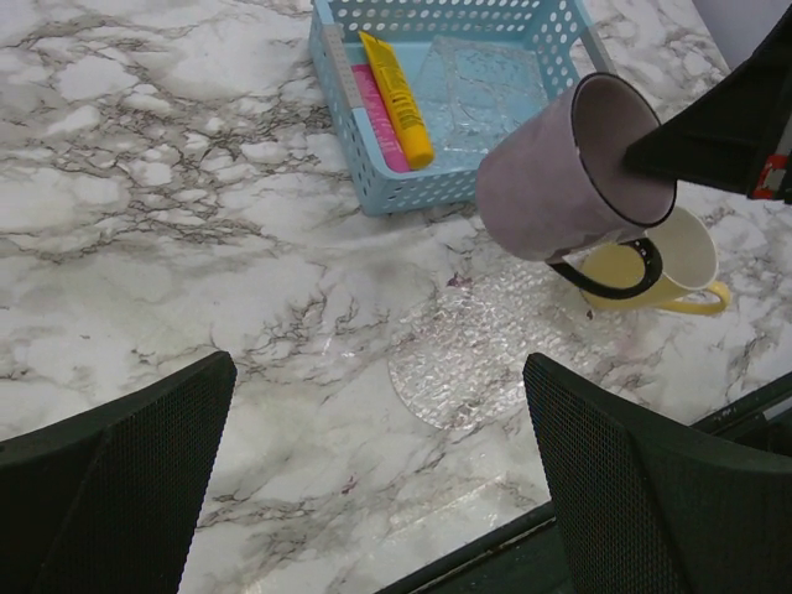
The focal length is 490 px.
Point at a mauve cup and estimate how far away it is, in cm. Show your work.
Position in the image: (557, 192)
Opposite edges: (530, 120), (656, 280)
Apparent span = sqrt((656 - 530)**2 + (280 - 120)**2) = 204 px
Physical span ~ 11.5 cm
Depth = focal length * physical span / apparent span = 490 * 11.5 / 204 = 27.6 cm
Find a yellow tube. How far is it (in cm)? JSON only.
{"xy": [389, 74], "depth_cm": 46.4}
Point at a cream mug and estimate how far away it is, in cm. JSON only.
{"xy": [686, 246], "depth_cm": 44.2}
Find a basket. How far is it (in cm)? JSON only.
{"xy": [546, 27], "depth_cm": 54.3}
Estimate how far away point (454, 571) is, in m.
0.38
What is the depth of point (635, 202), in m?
0.28
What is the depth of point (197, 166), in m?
0.40
